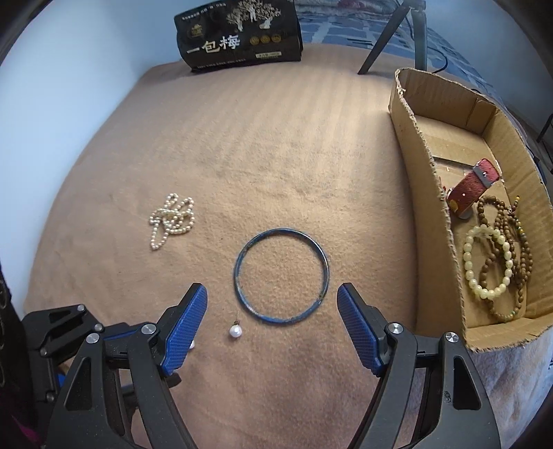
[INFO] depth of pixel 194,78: 0.334 m
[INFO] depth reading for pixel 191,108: 0.276 m
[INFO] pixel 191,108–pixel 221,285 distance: 0.274 m
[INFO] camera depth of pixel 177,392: 0.125 m
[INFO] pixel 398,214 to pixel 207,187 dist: 0.177 m
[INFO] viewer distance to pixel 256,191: 0.186 m
